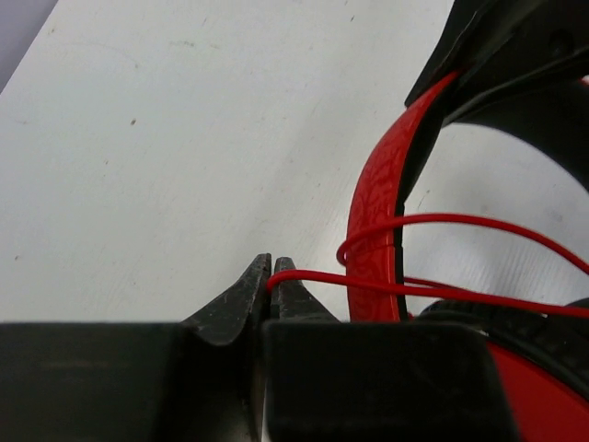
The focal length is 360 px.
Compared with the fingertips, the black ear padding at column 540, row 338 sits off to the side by 8.3 centimeters right.
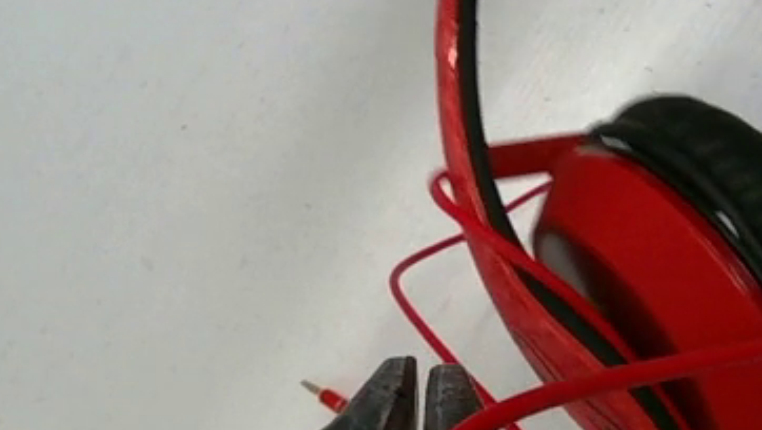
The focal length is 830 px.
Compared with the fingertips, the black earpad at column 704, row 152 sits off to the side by 5.0 centimeters right.
